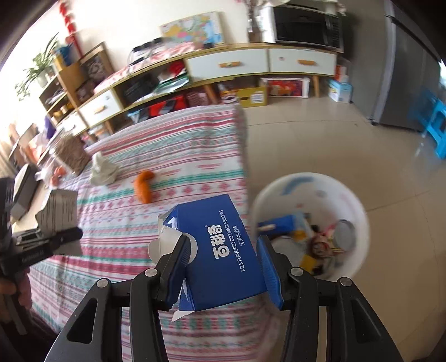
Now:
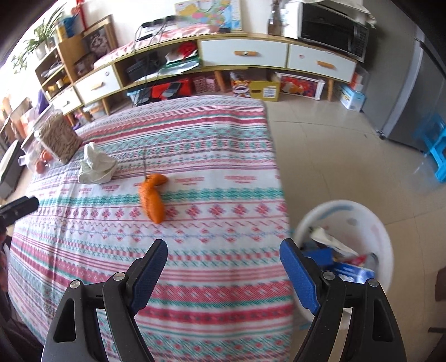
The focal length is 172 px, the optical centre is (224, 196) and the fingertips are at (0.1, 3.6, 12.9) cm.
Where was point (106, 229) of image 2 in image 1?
[110, 215]
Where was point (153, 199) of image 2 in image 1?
[143, 187]
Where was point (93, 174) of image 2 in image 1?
[101, 177]
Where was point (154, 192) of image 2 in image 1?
[144, 183]
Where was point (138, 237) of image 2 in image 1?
[133, 216]
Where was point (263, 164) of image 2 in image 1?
[227, 154]
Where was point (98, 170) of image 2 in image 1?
[104, 173]
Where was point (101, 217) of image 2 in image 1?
[107, 208]
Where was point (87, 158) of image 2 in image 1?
[96, 164]
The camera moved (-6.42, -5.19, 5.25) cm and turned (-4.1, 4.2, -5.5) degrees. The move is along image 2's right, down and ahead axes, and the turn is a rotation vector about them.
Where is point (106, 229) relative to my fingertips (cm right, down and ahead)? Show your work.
In image 1: (110, 215)
Lens distortion: too large to triangulate
Estimated depth ~ 20.2 cm
Right of the camera ~ -16.9 cm
Down from the camera ~ 4.9 cm
From the fingertips = (right, down, depth) - fingertips = (-16.9, 4.9, 20.2) - (0.1, 3.6, 12.9) = (-17.0, 1.3, 7.3) cm
Between the fingers? no
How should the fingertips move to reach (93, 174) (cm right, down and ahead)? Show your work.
In image 1: (101, 177)
Lens distortion: too large to triangulate
Estimated depth ~ 22.1 cm
Right of the camera ~ -21.4 cm
Down from the camera ~ -3.6 cm
From the fingertips = (right, down, depth) - fingertips = (-21.4, -3.6, 22.1) - (0.1, 3.6, 12.9) = (-21.5, -7.2, 9.2) cm
Between the fingers? no
